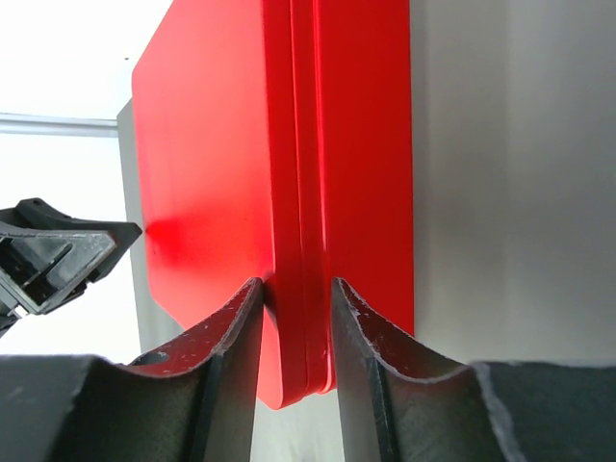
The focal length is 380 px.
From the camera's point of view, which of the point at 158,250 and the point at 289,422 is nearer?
the point at 289,422

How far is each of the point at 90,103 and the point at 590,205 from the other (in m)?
0.69

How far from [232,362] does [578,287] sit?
4.58 inches

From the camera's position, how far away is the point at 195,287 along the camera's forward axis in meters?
0.23

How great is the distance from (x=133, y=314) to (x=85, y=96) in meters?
0.44

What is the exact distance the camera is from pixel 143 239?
2.068 ft

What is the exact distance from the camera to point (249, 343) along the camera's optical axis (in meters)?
0.10

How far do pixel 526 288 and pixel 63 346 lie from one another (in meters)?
0.83

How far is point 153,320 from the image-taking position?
0.63m

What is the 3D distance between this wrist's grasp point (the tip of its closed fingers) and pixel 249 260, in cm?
2.4

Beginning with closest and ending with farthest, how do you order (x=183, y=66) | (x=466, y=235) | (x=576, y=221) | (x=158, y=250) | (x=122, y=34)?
(x=576, y=221) → (x=466, y=235) → (x=183, y=66) → (x=158, y=250) → (x=122, y=34)

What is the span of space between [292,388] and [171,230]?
0.16 meters

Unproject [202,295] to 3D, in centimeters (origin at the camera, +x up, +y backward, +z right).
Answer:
(-3.6, -21.7, -6.1)

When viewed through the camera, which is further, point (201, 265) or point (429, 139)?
point (201, 265)

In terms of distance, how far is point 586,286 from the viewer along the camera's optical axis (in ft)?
0.40

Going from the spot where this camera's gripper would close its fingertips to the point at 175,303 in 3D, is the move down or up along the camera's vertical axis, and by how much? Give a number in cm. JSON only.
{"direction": "down", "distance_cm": 3.0}

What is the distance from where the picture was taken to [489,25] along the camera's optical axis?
139mm

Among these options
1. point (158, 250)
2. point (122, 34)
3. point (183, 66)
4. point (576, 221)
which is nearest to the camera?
point (576, 221)

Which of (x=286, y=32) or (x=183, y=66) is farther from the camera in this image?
(x=183, y=66)

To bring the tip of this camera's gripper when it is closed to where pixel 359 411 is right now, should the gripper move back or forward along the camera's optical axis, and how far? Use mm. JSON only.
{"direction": "back", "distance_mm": 71}

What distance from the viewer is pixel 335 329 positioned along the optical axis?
133mm

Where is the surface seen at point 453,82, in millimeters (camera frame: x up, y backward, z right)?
(62, -153, 60)

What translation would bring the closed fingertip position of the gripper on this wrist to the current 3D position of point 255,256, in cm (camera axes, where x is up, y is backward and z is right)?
(1.1, -0.4, -1.8)

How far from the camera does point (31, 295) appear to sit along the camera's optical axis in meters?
0.30

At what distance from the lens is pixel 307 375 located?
0.15 meters

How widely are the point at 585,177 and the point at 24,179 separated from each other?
0.83 meters

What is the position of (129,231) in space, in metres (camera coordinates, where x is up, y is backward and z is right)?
(0.003, -0.342, -0.163)
